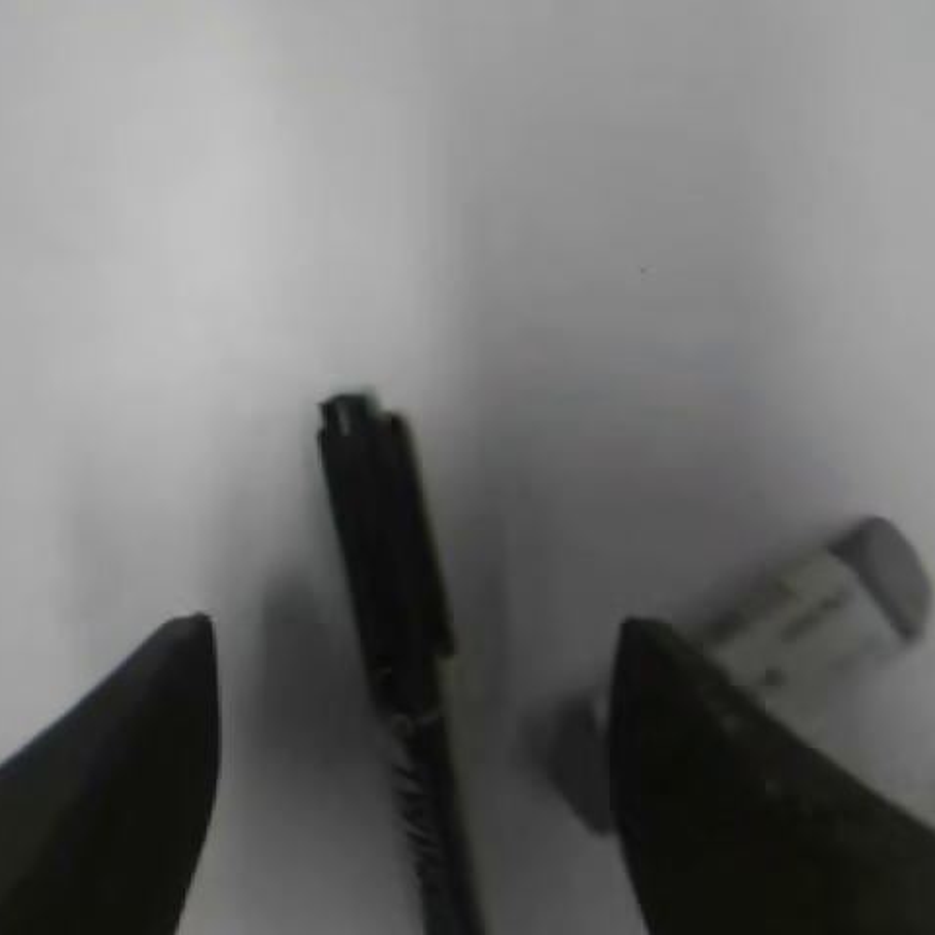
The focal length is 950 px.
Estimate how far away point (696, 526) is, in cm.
15.4
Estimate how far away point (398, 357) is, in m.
0.150
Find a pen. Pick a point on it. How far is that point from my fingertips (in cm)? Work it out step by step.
Where the fingertips would meet: at (413, 716), depth ≈ 12.0 cm
Pen: at (398, 641), depth ≈ 15.0 cm
Forward = object depth - fingertip depth = 15.0 - 12.0 = 3.0 cm
Right of the fingertips ≈ -0.2 cm
Down from the fingertips ≈ -0.3 cm
Distance = √(forward² + right² + down²) = √(3.0² + (-0.2)² + (-0.3)²) = 3.0 cm
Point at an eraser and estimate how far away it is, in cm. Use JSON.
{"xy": [813, 608], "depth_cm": 15.2}
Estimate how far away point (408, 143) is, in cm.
14.6
